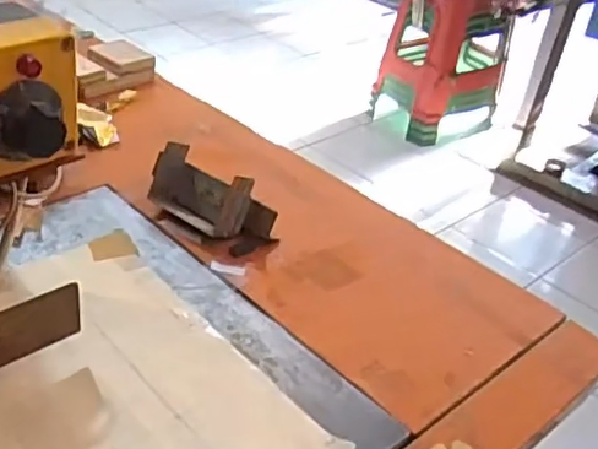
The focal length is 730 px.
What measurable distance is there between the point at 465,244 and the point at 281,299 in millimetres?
2103

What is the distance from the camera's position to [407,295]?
2.124 feet

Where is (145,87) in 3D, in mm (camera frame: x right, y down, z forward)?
(-208, -185, 966)

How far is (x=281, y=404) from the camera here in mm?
537

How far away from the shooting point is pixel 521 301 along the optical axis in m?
0.67

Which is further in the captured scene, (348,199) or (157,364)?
(348,199)

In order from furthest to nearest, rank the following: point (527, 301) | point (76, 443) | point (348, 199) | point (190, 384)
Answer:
point (348, 199) → point (527, 301) → point (190, 384) → point (76, 443)

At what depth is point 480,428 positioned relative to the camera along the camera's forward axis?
55.7cm

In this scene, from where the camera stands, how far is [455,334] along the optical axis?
2.050 feet

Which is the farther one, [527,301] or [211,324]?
[527,301]

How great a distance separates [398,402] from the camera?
55.5 centimetres

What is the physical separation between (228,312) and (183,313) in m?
0.04

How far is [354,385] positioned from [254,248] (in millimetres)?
181

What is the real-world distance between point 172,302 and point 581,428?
1.51 meters

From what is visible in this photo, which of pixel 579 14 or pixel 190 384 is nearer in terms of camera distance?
pixel 190 384

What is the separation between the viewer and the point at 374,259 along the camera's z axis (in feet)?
2.24

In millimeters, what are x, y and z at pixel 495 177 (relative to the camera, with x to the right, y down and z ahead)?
(731, -179, 2850)

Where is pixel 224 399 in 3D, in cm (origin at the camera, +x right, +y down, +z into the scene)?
(-5.4, 12.7, 53.2)

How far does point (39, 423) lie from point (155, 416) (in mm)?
79

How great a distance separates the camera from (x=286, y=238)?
2.317ft

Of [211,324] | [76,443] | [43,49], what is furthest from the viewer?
[211,324]

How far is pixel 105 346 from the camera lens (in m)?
0.55

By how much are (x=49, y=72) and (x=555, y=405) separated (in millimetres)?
450
